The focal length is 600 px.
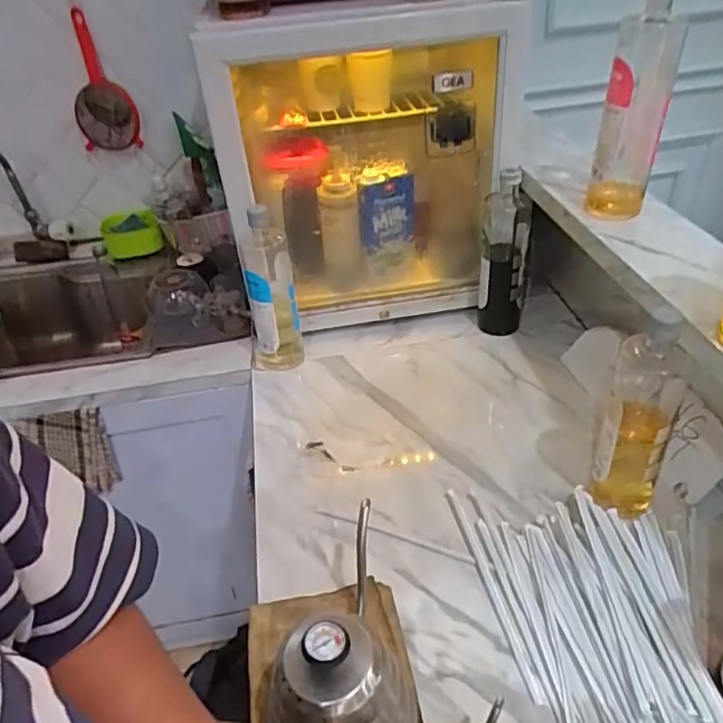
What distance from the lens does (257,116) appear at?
3.319 ft

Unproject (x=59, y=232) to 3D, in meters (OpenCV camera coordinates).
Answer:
(-0.672, -0.288, 1.340)

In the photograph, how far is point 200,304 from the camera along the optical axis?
1038 mm

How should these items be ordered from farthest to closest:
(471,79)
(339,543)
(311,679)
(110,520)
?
(471,79)
(339,543)
(311,679)
(110,520)

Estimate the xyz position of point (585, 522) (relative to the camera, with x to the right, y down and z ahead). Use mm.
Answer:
(262, 189, 695)

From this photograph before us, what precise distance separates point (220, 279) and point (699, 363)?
0.826 metres

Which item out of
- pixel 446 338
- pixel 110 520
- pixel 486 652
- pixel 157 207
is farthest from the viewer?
pixel 157 207

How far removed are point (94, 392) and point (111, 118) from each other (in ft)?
2.054

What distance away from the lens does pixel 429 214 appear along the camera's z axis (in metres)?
1.189

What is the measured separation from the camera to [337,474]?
2.645 ft

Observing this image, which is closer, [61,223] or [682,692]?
[682,692]

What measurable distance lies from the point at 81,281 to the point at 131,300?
11.1 cm

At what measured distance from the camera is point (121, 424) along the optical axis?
1017 mm

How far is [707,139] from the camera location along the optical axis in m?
1.433

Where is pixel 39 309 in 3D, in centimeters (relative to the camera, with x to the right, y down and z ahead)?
(-73.7, -11.8, 137.8)

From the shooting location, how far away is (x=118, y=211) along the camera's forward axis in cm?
136.2

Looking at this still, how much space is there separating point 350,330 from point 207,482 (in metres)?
0.377

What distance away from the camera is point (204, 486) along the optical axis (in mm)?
1087

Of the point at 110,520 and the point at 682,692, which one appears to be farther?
the point at 682,692

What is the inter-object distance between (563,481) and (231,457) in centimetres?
57.3

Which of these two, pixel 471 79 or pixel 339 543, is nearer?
pixel 339 543

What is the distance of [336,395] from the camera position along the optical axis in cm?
91.0

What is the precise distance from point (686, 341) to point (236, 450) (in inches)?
28.95
